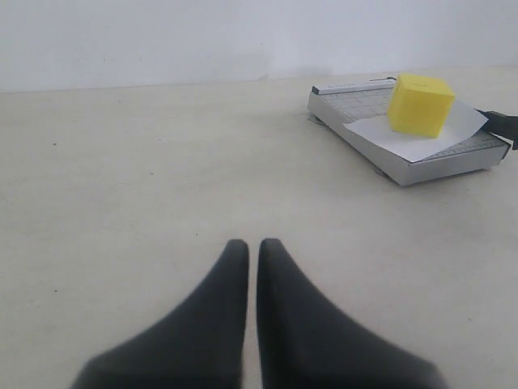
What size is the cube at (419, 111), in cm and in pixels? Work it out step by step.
True size ~ 8.0 cm
Endpoints: (415, 134), (426, 77)
Size in the image = sqrt((426 - 415)**2 + (134 - 77)**2) = 58 px
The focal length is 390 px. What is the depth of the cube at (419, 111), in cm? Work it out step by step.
Depth = focal length * true size / size in the image = 390 * 8.0 / 58 = 53.8 cm
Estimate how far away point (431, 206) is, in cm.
45.8
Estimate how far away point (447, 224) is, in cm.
43.5
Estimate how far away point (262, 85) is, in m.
0.709
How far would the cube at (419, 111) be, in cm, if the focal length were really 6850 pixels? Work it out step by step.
Depth = focal length * true size / size in the image = 6850 * 8.0 / 58 = 944.8 cm
